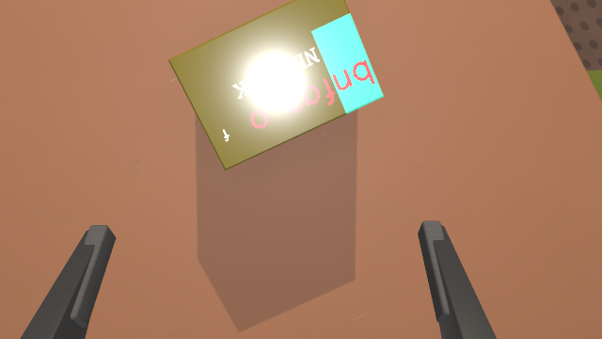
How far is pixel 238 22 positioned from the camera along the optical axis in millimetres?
229

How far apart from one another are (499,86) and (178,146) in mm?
197

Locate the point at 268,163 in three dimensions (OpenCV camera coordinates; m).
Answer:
(-0.020, -0.004, 0.247)

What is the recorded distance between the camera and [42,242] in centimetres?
24.8

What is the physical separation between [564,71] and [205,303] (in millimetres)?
267

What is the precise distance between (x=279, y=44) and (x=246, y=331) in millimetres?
189

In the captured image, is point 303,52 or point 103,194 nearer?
point 303,52

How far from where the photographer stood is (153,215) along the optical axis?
0.816ft

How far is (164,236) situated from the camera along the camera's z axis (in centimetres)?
25.2

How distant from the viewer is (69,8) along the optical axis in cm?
22.2

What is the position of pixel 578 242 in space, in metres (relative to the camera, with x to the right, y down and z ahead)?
(0.186, 0.049, 0.271)

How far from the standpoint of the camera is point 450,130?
249 millimetres

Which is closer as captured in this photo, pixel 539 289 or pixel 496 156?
pixel 496 156

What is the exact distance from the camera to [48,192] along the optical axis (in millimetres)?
242

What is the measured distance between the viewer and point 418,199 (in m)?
0.257

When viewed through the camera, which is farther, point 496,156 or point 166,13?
point 496,156

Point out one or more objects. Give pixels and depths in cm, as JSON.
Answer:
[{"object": "box", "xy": [277, 77], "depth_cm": 17.8}]

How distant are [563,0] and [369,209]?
2.370ft
